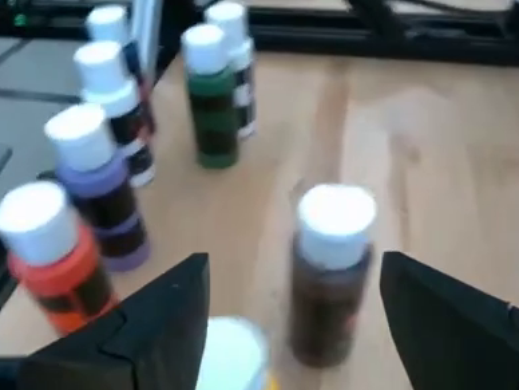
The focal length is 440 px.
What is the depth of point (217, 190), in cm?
30.9
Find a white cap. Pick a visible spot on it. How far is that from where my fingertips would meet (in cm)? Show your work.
Where the fingertips would meet: pixel (294, 269), depth ≈ 10.9 cm
White cap: pixel (34, 221), depth ≈ 15.9 cm
Ahead = object depth − fingertip depth = 15.9 − 10.9 = 5.0 cm
Right of the fingertips ≈ -9.1 cm
Down from the fingertips ≈ -0.9 cm
Total distance = √(ahead² + right² + down²) = √(5.0² + (-9.1)² + (-0.9)²) = 10.4 cm
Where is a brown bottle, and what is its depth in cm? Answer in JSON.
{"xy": [332, 245], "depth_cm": 15.3}
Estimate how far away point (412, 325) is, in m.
0.088
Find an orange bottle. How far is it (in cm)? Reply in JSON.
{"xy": [55, 259], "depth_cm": 17.0}
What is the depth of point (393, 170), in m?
0.315
